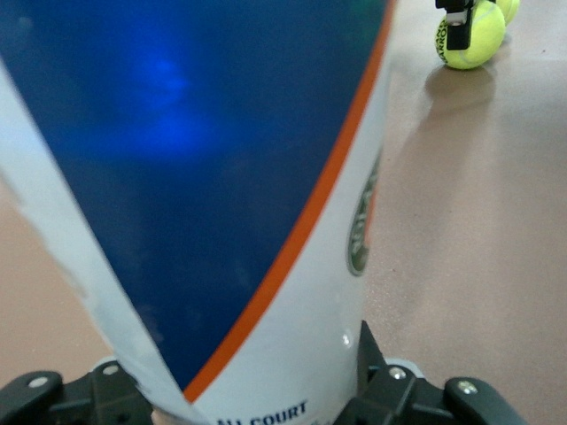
sideways and up-down gripper shift to the tennis ball at pixel <489, 24>: 22 centimeters right, 24 centimeters up.
gripper translation to the can: 0 centimeters left, 8 centimeters up, 10 centimeters back.
jaw tips to the tennis ball at pixel <489, 24> forward along the tool axis: 21 centimeters.
